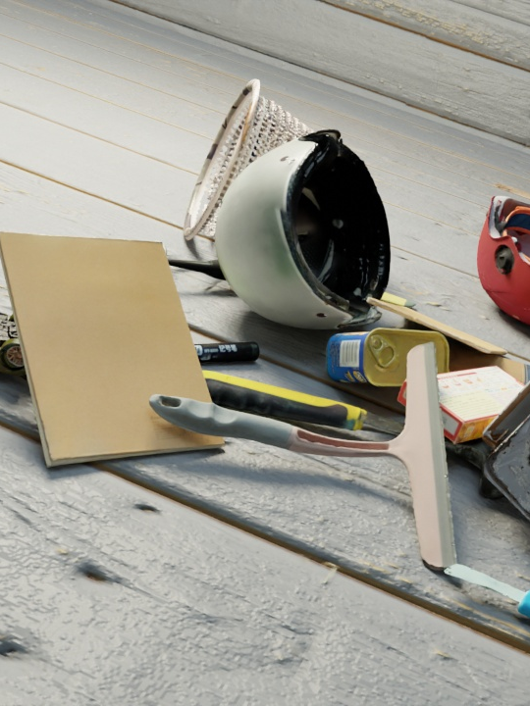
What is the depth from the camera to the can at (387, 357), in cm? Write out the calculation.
Opposite edges: (326, 357), (449, 357)
Real size across the view: about 12.6 cm
Apparent size = 449 - 326 = 123 px
Focal length: about 900 px
Distance from the camera = focal length * real size / apparent size = 900 * 12.6 / 123 = 92.2 cm
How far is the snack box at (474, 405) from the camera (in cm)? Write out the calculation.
Opposite edges: (437, 385), (523, 385)
Real size across the view: about 8.4 cm
Apparent size = 523 - 437 = 86 px
Distance from the camera = focal length * real size / apparent size = 900 * 8.4 / 86 = 87.9 cm
